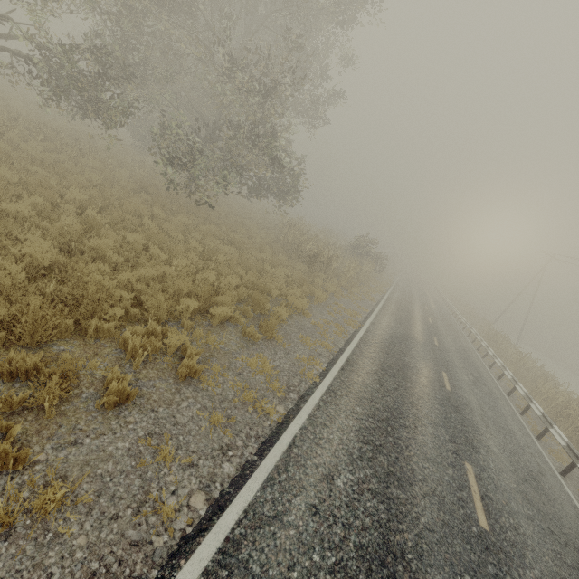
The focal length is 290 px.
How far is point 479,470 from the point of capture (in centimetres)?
672

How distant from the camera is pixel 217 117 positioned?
17547 mm

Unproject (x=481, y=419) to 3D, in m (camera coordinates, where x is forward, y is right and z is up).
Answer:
(9.60, 6.38, -4.31)

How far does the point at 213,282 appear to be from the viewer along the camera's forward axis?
9109 millimetres

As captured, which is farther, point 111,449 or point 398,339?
point 398,339

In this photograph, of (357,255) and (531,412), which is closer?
(531,412)

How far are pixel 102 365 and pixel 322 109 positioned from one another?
2163 centimetres

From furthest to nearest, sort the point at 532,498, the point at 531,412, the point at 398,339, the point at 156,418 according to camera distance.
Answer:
the point at 531,412 → the point at 398,339 → the point at 532,498 → the point at 156,418

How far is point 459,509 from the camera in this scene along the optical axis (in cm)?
522

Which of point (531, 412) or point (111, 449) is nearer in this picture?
point (111, 449)

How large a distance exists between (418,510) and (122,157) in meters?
21.8

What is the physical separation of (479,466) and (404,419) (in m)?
1.98

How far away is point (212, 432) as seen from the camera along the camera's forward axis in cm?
445

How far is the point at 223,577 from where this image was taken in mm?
2863

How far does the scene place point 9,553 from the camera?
96.8 inches

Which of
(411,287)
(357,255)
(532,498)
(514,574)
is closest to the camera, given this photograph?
(514,574)

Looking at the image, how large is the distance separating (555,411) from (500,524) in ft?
42.3

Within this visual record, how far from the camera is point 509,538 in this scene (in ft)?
17.1

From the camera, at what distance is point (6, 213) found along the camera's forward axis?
6.70 meters

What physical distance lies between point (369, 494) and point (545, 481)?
278 inches

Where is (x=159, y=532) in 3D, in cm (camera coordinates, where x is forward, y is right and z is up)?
(306, -137, -256)

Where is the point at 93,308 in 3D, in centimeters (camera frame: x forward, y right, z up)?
(538, -364, -36)
